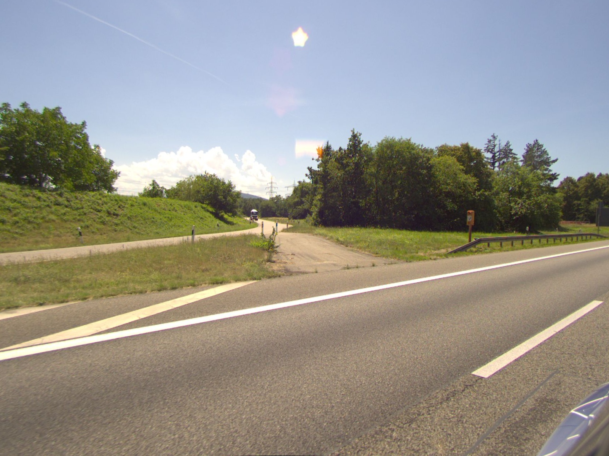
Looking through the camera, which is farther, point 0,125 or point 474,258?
point 0,125

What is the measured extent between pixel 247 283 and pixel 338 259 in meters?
6.42

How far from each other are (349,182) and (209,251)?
31187mm

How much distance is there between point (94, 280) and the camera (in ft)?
31.6

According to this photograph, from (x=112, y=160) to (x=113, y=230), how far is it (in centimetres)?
1675

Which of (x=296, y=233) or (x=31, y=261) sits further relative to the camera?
(x=296, y=233)

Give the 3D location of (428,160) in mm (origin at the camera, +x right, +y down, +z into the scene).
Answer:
(14120, -7414, 44252)

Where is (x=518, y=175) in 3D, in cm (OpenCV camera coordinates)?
(2641, -623, 4859)

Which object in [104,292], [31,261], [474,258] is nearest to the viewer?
[104,292]

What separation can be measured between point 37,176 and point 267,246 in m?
28.2

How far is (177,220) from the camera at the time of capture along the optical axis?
38.1m

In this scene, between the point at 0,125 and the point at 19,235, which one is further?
the point at 0,125

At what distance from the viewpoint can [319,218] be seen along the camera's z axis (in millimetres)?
45522

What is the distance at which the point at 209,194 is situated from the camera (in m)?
56.5

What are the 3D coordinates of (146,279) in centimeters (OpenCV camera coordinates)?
(-435, 136, 1015)

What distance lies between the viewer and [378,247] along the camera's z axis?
1873cm

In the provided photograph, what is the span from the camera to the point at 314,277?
1039cm

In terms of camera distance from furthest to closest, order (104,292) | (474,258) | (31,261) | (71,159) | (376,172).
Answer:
(376,172) → (71,159) → (474,258) → (31,261) → (104,292)

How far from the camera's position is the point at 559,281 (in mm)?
10354

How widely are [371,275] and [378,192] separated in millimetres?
33799

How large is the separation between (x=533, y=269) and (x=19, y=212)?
2745cm

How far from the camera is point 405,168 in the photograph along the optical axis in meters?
44.7

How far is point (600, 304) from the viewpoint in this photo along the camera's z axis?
7474mm
